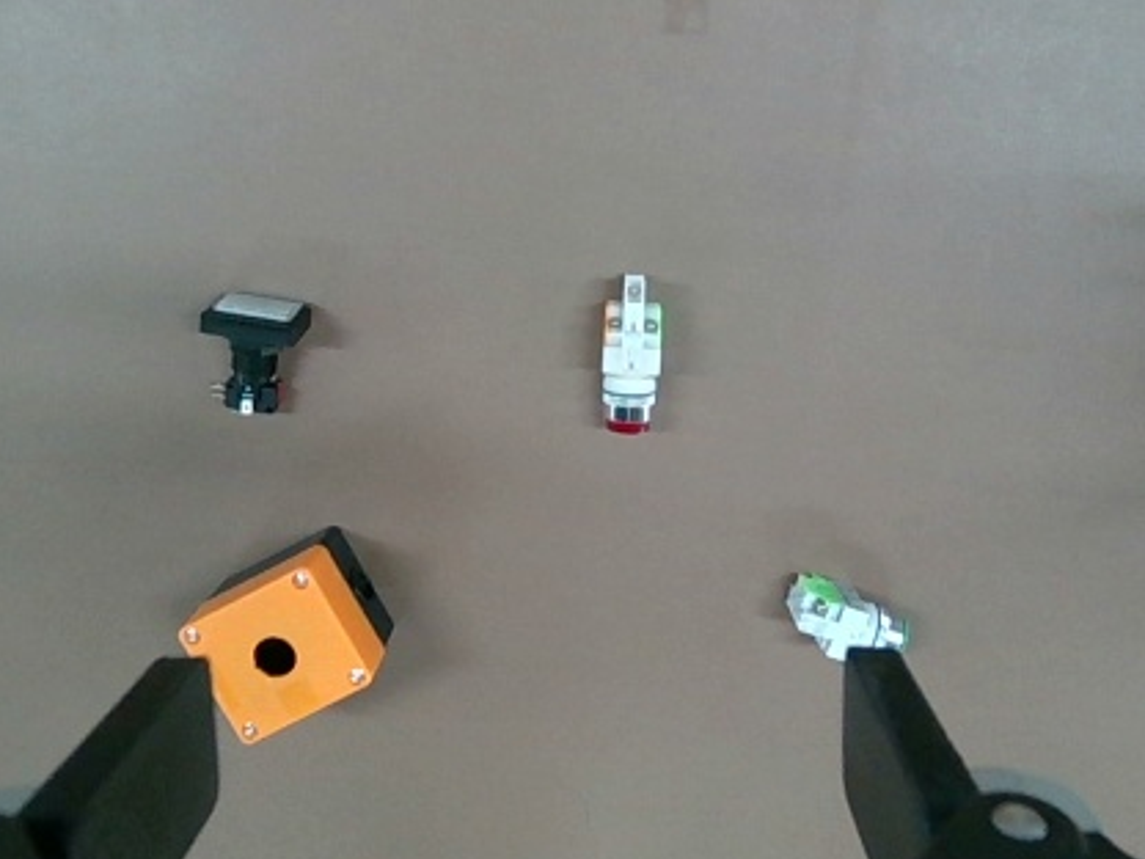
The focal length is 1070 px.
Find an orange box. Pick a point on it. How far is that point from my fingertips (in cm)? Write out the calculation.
Where the fingertips would meet: at (536, 676), depth ≈ 16.4 cm
Orange box: at (287, 634), depth ≈ 54.2 cm
Ahead = object depth − fingertip depth = 54.2 − 16.4 = 37.8 cm
Right of the fingertips ≈ -15.1 cm
Down from the fingertips ≈ 12.2 cm
Total distance = √(ahead² + right² + down²) = √(37.8² + (-15.1)² + 12.2²) = 42.5 cm
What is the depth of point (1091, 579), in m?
0.61
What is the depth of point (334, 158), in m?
0.58
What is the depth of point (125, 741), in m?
0.12
